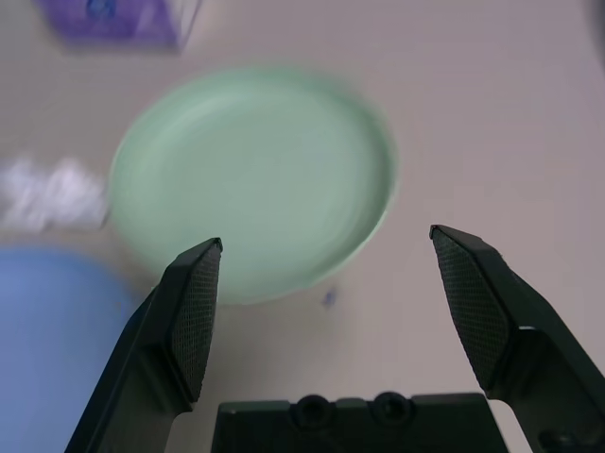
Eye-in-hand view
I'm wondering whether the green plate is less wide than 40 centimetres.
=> yes
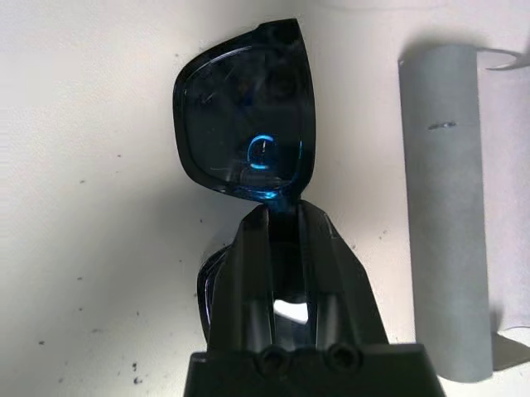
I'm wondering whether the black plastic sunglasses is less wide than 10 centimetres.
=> yes
